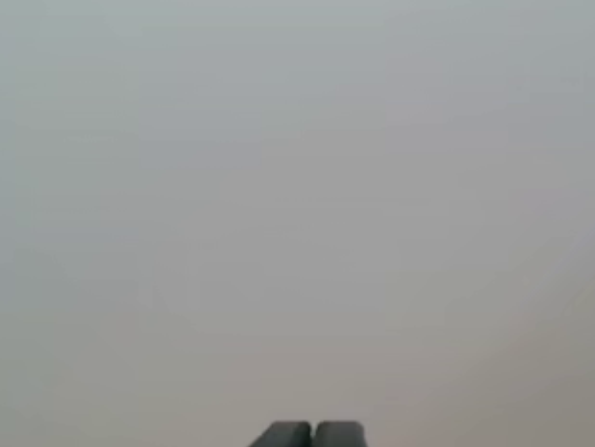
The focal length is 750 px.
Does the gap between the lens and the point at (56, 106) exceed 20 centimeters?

yep

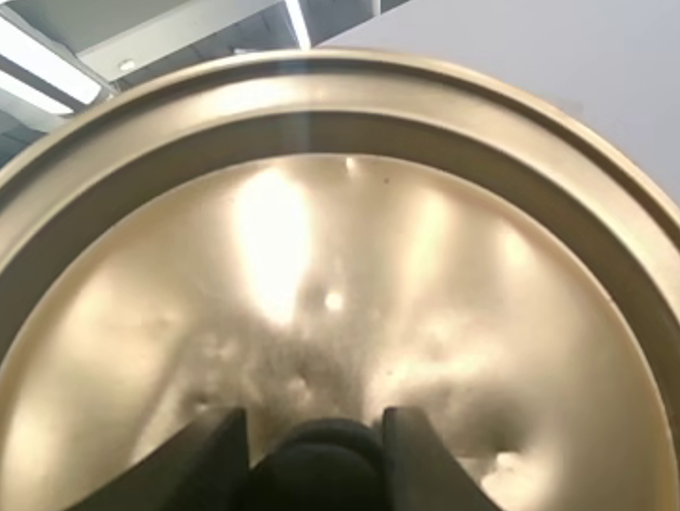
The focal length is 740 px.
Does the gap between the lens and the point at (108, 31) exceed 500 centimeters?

nope

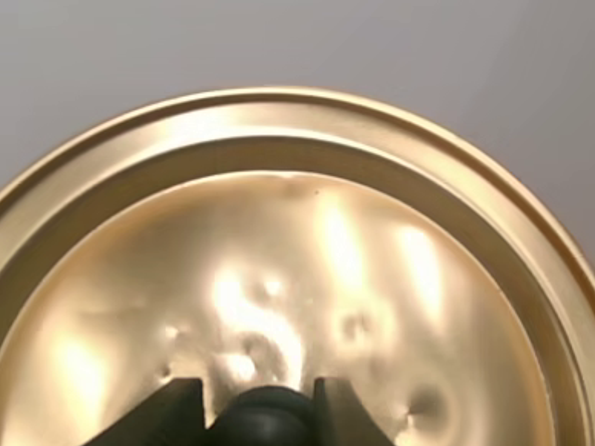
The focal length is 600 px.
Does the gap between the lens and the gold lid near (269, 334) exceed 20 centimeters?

nope

